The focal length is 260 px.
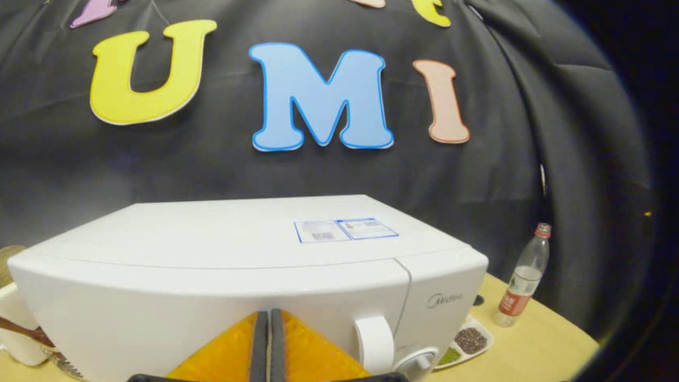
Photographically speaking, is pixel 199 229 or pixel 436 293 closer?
pixel 436 293

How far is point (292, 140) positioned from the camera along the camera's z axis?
586 millimetres

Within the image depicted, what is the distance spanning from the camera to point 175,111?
1.546 ft

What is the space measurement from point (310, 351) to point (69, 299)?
7.27 inches

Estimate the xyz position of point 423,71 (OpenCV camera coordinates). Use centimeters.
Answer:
(28.6, -41.7, 69.1)

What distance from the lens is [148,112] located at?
0.443m

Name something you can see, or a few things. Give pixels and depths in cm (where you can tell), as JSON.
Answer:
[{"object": "microwave oven", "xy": [239, 286], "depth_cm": 13.0}, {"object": "white toaster-like box", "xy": [16, 344]}, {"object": "white door handle", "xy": [375, 344], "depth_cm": 13.4}, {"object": "wooden table", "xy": [519, 366]}, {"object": "round knob", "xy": [416, 364], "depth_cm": 17.8}, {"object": "clear plastic bottle", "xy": [523, 277]}]

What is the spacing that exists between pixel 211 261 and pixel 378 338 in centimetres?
13.2

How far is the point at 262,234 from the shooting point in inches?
8.89

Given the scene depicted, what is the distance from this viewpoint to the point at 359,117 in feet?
2.079

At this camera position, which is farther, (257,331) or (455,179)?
(455,179)

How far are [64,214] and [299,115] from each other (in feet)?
2.230

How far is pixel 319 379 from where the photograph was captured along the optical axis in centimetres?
7.4

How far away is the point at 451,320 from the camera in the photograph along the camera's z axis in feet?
0.595

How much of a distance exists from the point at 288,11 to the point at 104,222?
2.417ft

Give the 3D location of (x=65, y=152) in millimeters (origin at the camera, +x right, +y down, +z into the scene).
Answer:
(-649, -128, 342)

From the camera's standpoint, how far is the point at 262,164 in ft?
1.872

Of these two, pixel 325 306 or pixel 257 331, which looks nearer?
pixel 257 331
